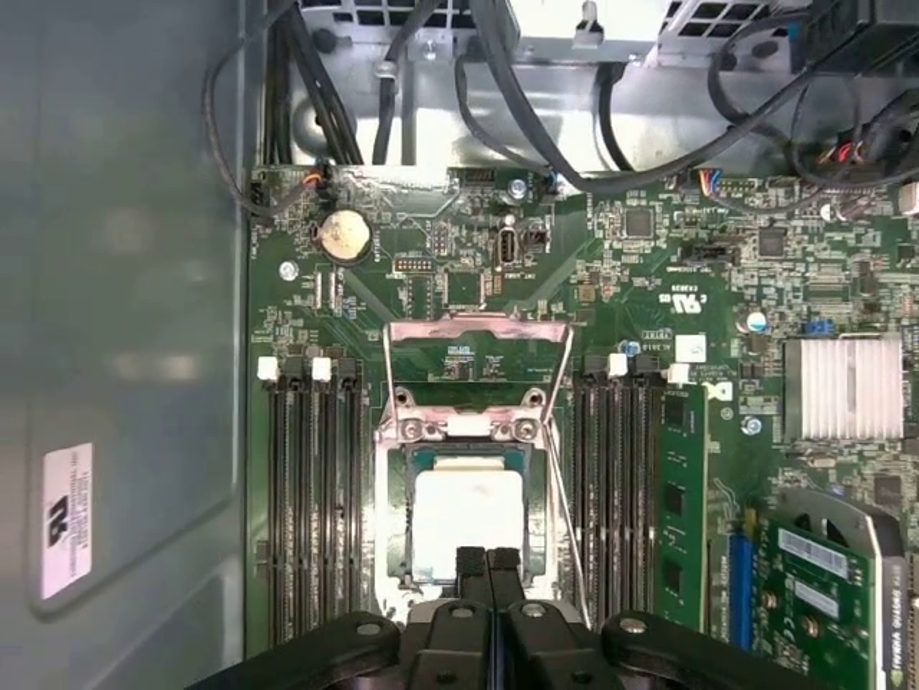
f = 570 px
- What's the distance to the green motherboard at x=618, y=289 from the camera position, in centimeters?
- 24.0 centimeters
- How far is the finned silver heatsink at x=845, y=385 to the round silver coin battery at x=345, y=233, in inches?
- 8.5 inches
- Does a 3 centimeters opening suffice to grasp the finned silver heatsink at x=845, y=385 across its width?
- No
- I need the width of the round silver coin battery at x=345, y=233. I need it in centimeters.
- 2.1 centimeters
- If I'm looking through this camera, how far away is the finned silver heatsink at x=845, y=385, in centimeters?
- 23.4 centimeters
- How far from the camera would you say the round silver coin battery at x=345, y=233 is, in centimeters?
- 23.0 centimeters
